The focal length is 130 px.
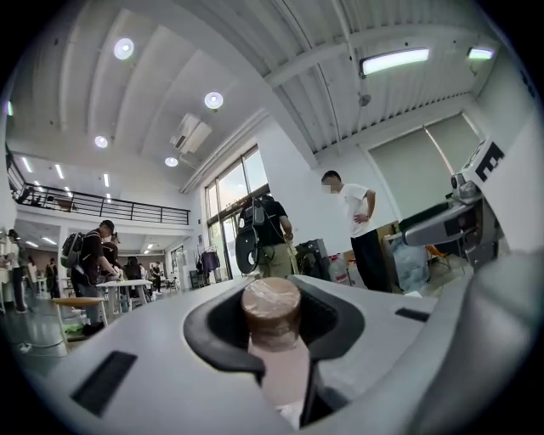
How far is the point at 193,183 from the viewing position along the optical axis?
18.139 ft

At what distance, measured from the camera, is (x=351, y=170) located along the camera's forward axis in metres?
2.334

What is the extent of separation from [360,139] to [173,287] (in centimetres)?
885.7

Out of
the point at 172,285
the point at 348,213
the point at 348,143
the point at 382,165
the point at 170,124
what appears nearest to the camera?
the point at 348,213

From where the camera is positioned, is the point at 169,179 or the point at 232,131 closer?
the point at 232,131

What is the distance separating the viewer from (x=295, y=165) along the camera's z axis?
306.7cm

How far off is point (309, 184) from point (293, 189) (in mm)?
409

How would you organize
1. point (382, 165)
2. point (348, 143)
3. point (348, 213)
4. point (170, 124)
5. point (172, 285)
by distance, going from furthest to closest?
point (172, 285) → point (170, 124) → point (348, 143) → point (382, 165) → point (348, 213)

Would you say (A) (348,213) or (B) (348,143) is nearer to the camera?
(A) (348,213)

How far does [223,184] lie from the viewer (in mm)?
5182

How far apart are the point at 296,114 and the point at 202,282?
5861 mm

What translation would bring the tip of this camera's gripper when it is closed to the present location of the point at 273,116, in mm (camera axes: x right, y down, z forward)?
(16, -1336, 1314)

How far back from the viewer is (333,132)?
218.6 cm

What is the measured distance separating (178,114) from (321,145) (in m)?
5.036

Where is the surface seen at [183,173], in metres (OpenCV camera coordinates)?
(-4.558, -2.166, 5.712)

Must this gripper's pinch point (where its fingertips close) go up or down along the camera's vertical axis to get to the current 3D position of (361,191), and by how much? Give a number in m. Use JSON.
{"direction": "up", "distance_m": 0.293}

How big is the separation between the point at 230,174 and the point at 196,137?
1951 mm

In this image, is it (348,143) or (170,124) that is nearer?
(348,143)

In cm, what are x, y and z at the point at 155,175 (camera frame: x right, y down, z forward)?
(-545.8, -188.7, 466.5)

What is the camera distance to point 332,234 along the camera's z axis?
2435mm

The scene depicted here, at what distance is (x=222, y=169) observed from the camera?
16.664 ft

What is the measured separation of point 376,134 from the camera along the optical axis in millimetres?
2027

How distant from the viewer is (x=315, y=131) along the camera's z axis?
6.857 feet

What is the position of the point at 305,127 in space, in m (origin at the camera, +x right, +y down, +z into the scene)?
(0.606, -1.559, 1.980)

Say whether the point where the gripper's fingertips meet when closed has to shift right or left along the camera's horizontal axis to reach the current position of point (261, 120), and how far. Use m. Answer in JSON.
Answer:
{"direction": "left", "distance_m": 0.341}

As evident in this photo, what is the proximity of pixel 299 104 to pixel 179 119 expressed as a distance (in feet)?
15.631

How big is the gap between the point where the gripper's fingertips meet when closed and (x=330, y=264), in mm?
2062
